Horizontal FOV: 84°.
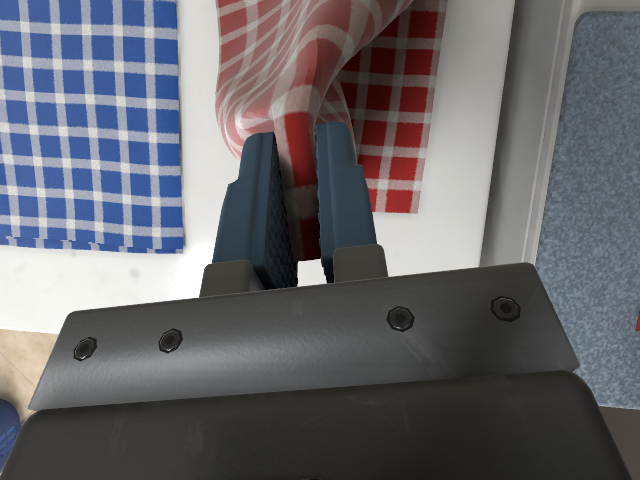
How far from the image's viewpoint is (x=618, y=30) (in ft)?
1.01

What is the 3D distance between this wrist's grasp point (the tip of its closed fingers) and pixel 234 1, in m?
0.25

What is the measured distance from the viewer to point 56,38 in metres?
0.37

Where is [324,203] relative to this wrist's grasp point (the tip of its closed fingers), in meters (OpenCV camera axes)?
(0.006, 0.016, -0.037)

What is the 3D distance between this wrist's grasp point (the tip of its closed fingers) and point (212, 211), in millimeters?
284

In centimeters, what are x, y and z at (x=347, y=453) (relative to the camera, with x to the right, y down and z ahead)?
(0.4, 3.1, 5.1)

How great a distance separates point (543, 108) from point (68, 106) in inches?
19.57

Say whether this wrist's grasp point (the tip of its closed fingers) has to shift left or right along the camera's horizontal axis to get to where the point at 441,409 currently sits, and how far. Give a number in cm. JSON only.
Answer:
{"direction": "right", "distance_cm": 2.3}

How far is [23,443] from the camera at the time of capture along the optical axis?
60 mm

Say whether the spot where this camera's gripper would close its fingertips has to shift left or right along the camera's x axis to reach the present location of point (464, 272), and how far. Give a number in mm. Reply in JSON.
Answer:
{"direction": "right", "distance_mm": 32}

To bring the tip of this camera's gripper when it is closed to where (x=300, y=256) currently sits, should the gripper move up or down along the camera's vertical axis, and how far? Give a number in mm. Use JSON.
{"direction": "down", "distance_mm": 30}

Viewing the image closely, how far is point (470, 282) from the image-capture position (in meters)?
0.07

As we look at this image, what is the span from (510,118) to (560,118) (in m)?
0.12

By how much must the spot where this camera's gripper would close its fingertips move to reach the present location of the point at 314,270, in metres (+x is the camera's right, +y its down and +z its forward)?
(-0.001, 0.059, 0.262)

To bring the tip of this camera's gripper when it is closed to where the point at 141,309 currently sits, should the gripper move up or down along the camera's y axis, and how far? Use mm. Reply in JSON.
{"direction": "down", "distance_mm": 39}

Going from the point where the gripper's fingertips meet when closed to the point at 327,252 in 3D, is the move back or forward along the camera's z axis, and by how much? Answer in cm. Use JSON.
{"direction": "back", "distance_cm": 4.6}

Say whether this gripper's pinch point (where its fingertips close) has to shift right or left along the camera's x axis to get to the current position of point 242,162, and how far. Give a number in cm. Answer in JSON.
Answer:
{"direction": "left", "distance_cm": 1.8}

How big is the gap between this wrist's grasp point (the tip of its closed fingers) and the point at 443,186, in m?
0.27

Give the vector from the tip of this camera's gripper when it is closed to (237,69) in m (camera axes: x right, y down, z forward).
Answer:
(-0.054, -0.096, 0.124)

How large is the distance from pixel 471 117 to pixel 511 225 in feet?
0.48
